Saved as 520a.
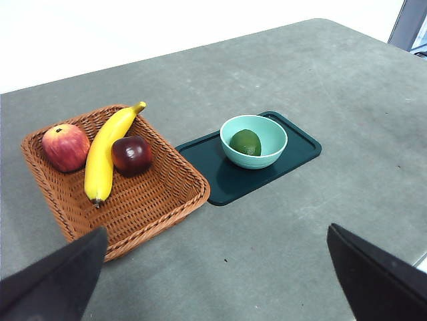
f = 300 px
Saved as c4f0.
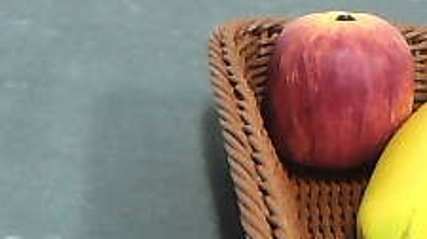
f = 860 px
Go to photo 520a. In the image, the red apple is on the left.
